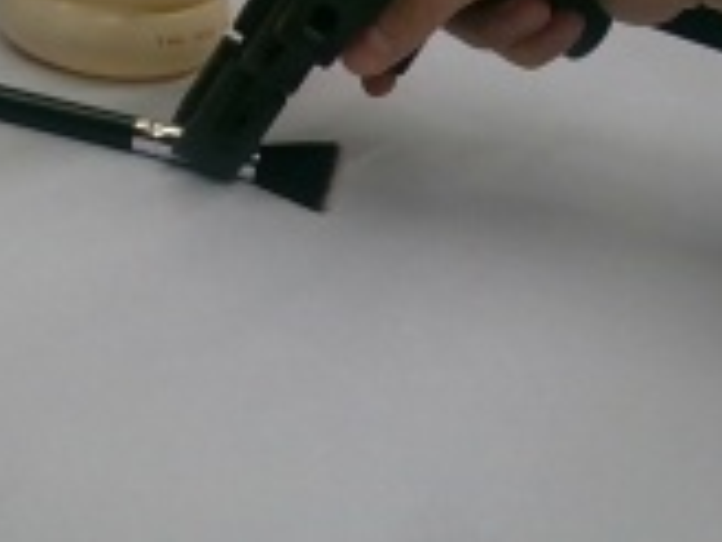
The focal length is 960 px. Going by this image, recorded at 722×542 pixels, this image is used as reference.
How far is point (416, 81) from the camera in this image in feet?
1.480

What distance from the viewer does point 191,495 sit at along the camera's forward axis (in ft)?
0.740

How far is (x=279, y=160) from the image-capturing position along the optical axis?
345mm

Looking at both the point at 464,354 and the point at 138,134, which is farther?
the point at 138,134

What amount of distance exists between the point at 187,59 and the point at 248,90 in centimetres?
9.0

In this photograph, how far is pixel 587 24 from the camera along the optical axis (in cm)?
32.7

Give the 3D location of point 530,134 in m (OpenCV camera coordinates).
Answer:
(0.075, -0.061, 0.430)

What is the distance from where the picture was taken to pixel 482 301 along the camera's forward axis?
1.039 ft

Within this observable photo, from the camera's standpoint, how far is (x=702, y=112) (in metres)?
0.498

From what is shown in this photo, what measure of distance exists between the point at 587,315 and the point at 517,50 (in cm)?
9.3

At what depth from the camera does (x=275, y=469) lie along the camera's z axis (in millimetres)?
238

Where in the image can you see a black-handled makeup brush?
(129, 138)

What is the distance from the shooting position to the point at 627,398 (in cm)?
29.4

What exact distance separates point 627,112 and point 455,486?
0.284 meters

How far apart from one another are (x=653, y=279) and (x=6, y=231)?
225 mm

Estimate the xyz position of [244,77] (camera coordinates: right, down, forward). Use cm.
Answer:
(-3.9, -6.4, 31.1)

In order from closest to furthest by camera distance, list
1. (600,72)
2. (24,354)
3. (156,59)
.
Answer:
1. (24,354)
2. (156,59)
3. (600,72)

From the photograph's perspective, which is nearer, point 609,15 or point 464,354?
point 464,354
